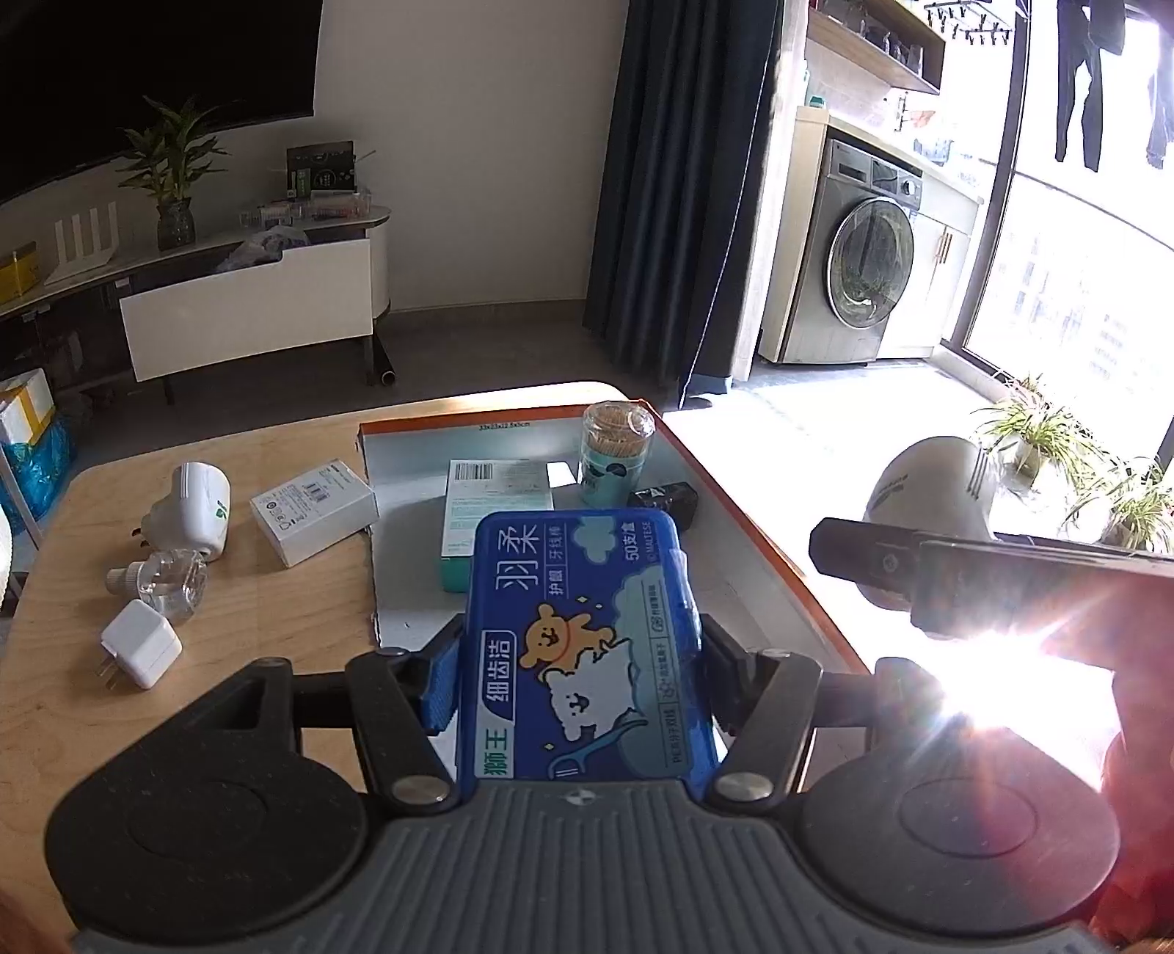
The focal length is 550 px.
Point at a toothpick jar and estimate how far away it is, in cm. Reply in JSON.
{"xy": [613, 447], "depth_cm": 35.9}
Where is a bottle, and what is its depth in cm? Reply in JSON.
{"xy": [170, 583], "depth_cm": 25.8}
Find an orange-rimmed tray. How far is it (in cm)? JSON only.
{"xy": [753, 575], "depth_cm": 32.3}
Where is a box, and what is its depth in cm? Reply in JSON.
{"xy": [313, 508], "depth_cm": 32.5}
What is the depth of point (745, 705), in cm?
9.7
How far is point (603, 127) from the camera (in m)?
1.392
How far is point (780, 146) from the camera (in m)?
1.090
